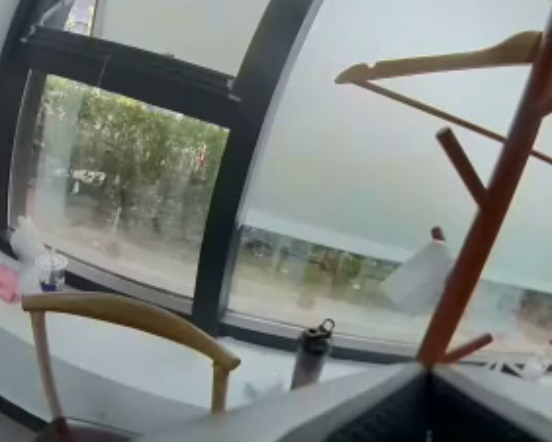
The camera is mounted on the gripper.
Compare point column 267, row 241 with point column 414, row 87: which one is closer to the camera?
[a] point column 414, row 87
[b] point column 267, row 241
[a]
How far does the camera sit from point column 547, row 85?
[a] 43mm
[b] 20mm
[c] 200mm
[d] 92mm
[c]
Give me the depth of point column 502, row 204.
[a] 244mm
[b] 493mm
[a]
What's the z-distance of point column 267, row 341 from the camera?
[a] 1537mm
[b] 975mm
[b]
